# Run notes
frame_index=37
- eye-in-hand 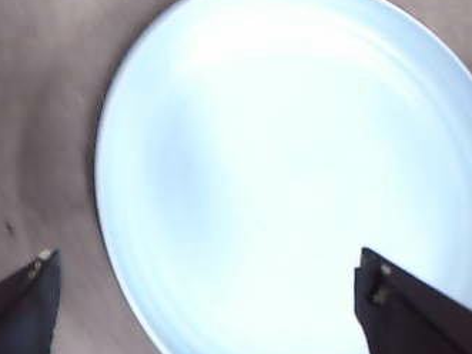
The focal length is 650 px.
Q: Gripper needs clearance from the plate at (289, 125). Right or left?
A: left
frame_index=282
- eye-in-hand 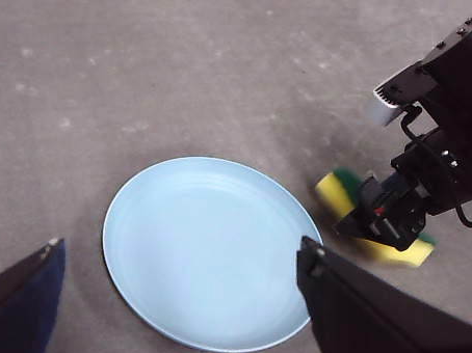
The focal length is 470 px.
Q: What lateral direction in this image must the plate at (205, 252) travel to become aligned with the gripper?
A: left
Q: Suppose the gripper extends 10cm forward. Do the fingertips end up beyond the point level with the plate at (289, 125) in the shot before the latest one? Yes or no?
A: no
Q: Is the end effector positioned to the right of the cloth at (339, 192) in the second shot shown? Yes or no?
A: no
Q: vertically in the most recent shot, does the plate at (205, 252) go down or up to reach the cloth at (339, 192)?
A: up
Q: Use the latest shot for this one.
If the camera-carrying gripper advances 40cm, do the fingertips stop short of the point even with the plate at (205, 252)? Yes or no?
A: no
